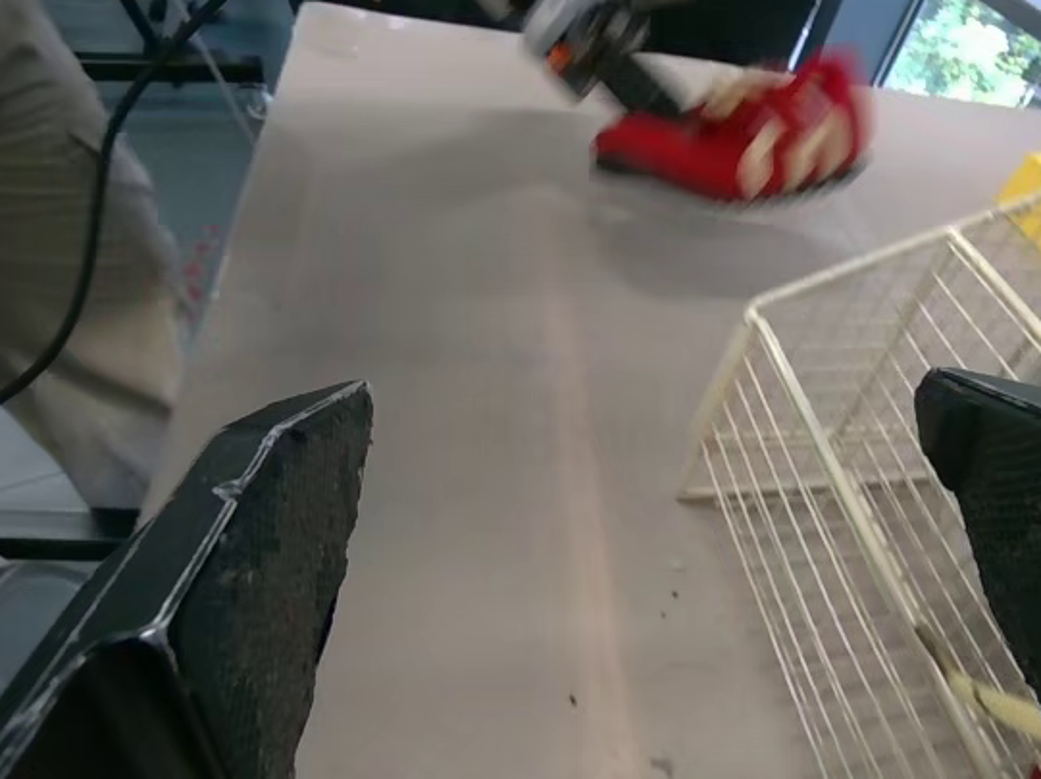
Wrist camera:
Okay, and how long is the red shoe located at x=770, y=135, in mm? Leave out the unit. 161
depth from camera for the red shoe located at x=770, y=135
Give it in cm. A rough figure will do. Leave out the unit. 40
